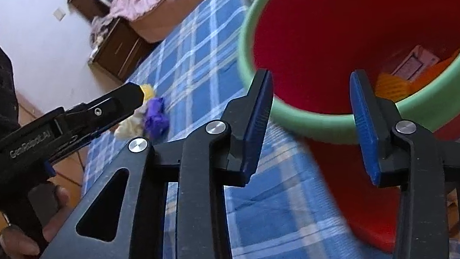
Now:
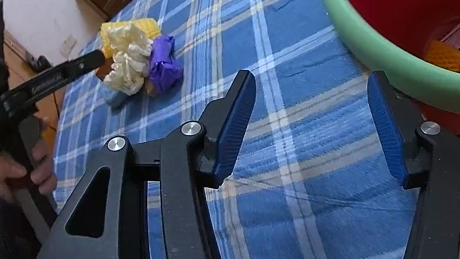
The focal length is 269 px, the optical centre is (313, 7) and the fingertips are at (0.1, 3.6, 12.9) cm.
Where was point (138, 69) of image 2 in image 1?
[137, 123]
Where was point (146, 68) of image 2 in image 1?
[142, 121]
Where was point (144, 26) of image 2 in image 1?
[144, 89]
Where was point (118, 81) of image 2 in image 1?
[125, 133]
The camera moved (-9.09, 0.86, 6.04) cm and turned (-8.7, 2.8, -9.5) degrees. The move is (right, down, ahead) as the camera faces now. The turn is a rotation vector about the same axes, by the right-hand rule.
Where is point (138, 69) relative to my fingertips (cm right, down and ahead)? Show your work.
In image 1: (137, 123)
Lens distortion: too large to triangulate
Depth by eye: about 20.6 cm
Right of the camera: about -16.3 cm
Down from the camera: about 5.8 cm
Offset = (right, down, depth) - fingertips = (-16.3, 5.8, 20.6) - (0.1, 3.6, 12.9) = (-16.4, 2.2, 7.7) cm
Between the fingers? no
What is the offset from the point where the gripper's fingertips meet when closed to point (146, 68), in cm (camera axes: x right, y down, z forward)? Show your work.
In image 1: (142, 121)
Lens distortion: too large to triangulate
Depth by eye: about 21.4 cm
Right of the camera: about -15.9 cm
Down from the camera: about 5.8 cm
Offset = (right, down, depth) - fingertips = (-15.9, 5.8, 21.4) - (0.1, 3.6, 12.9) = (-16.0, 2.2, 8.5) cm
Between the fingers? no
